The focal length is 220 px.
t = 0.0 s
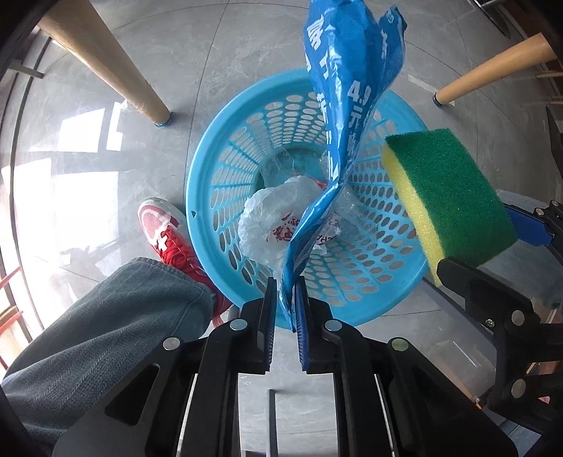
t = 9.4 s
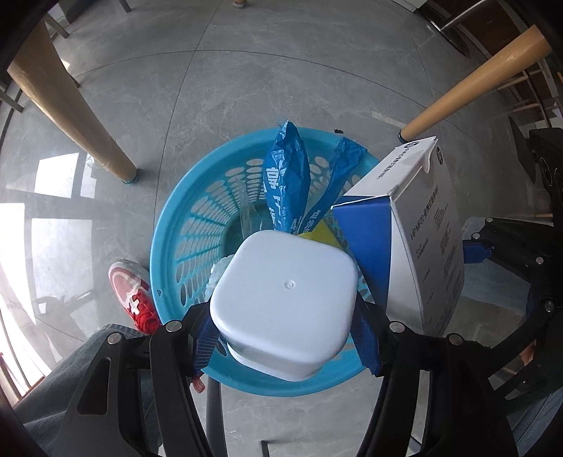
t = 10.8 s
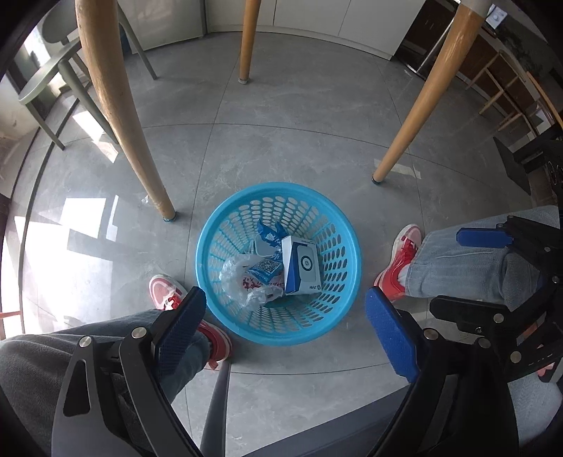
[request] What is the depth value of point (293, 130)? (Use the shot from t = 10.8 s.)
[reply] About 65.6 centimeters.
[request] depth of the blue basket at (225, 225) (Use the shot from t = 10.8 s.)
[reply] Looks like 35.3 centimeters.
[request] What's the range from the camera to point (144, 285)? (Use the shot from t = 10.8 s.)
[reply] Around 49.0 centimeters.
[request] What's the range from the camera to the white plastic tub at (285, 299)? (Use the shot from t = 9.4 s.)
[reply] 8.8 centimeters from the camera.
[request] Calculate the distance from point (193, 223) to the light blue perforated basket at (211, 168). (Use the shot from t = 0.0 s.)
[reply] ~4.8 centimeters
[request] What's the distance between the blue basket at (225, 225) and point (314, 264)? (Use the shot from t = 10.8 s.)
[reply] About 19.2 centimeters, straight-line.
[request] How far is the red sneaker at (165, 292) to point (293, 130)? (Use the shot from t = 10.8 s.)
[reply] Around 60.2 centimeters, point to point.
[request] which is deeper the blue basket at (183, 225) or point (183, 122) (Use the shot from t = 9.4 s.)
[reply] Farther: point (183, 122)
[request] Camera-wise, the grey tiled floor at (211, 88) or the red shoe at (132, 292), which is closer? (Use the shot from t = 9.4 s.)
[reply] The red shoe, I think.
